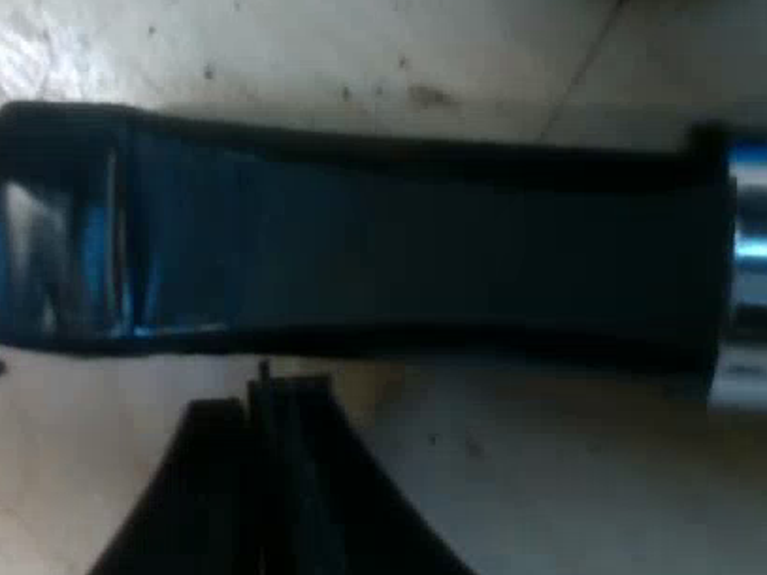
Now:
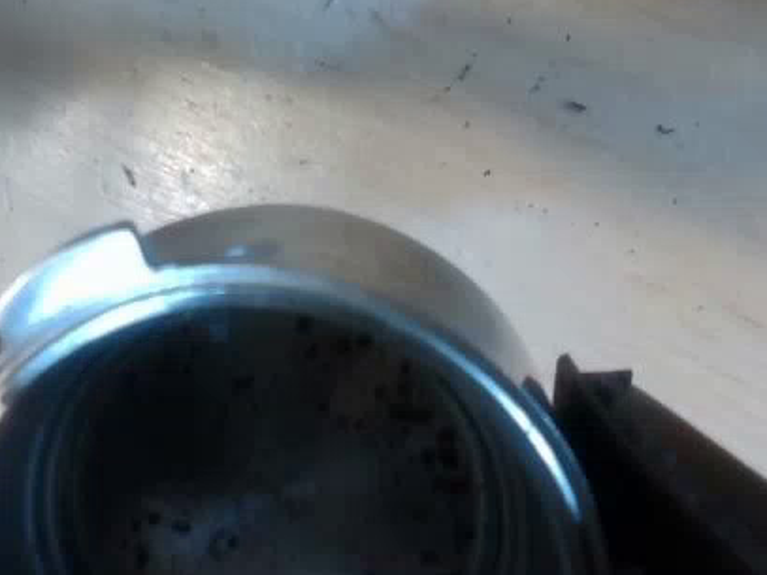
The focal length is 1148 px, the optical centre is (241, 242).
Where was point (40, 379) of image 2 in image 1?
out of view
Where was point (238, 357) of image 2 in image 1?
out of view
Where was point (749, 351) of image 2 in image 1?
out of view
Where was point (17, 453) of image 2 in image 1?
on the gripper
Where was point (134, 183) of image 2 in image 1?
out of view
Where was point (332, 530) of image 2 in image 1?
out of view
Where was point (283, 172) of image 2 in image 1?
out of view
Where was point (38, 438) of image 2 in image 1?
out of view
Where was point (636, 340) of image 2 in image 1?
out of view
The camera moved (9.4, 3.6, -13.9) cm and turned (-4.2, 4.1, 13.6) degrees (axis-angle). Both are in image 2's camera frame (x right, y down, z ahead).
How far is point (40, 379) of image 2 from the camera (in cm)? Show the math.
Match in image 1: out of view, so can't triangulate
Depth by eye ~ 10.0 cm
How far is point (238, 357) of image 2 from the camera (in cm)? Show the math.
Match in image 1: out of view, so can't triangulate
Depth by eye ~ 11.6 cm
